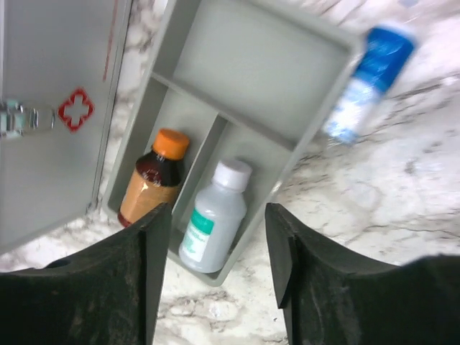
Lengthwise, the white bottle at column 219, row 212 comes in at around 10.4 cm.
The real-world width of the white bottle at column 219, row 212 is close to 4.1 cm.
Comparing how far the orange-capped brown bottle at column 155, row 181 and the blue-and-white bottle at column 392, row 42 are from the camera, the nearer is the blue-and-white bottle.
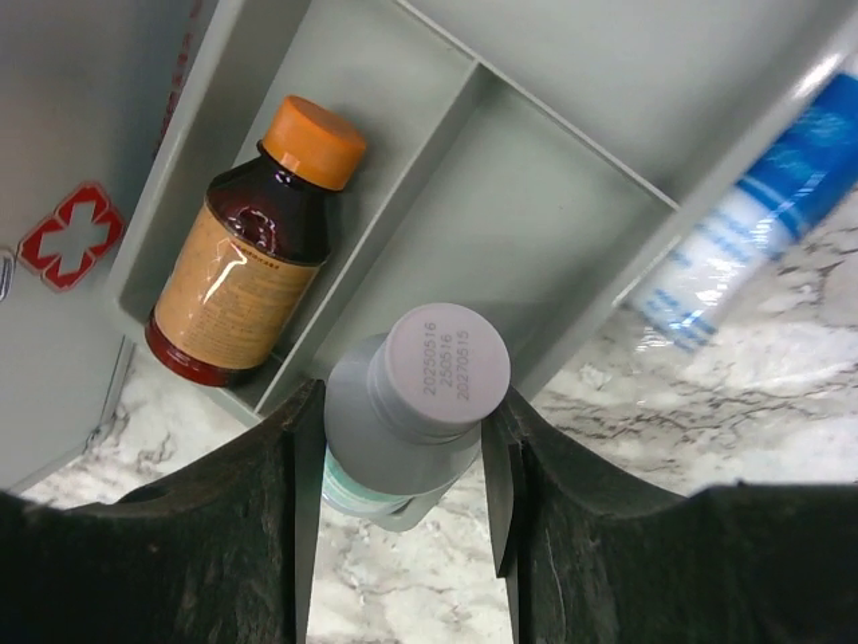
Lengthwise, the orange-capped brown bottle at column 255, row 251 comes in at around 10.1 cm.
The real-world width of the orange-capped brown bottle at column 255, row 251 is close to 4.0 cm.
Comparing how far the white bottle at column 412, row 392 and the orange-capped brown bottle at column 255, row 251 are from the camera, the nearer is the white bottle.
